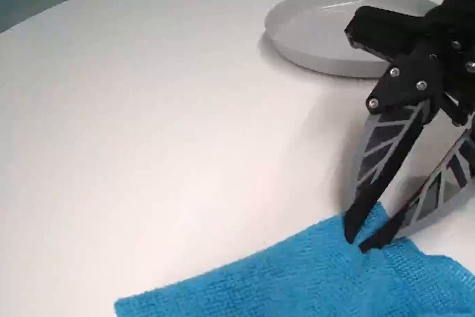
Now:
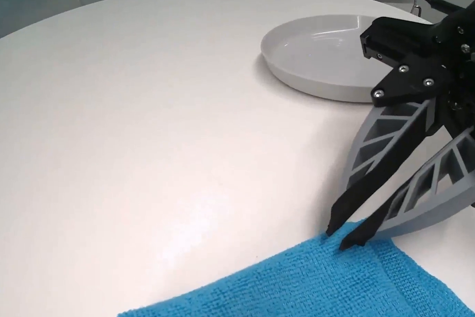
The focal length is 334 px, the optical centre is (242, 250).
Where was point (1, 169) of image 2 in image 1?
[8, 177]
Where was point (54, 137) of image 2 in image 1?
[59, 138]
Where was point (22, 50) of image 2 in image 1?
[12, 50]
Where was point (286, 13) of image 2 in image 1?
out of view
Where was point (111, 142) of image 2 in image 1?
[120, 138]
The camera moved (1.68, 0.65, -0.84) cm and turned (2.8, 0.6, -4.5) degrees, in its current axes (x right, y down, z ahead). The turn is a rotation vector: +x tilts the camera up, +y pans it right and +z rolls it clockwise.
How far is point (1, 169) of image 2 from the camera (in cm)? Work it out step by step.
In image 1: (8, 177)
Lens distortion: too large to triangulate
Depth ≈ 26.6 cm
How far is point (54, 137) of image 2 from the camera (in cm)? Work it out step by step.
In image 1: (59, 138)
Lens distortion: too large to triangulate
Depth ≈ 28.7 cm
